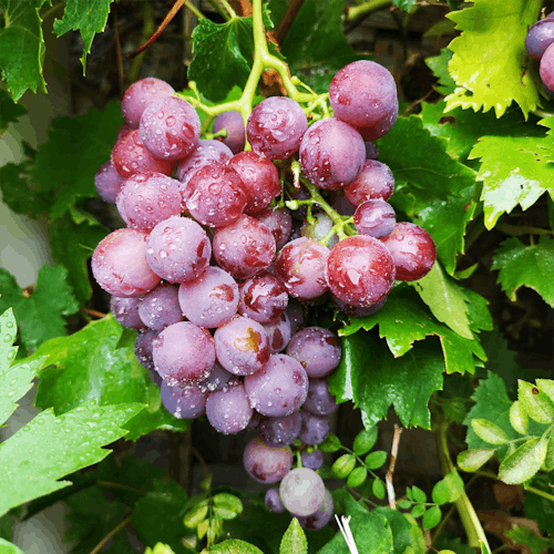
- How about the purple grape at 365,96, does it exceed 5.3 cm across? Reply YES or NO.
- NO
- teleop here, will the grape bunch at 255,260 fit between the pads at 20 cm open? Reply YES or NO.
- YES
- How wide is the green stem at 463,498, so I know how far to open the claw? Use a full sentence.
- Side to side, the width of the green stem at 463,498 is about 0.5 cm.
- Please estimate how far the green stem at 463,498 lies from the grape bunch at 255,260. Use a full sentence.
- A straight line from the green stem at 463,498 to the grape bunch at 255,260 would be 14.2 cm long.
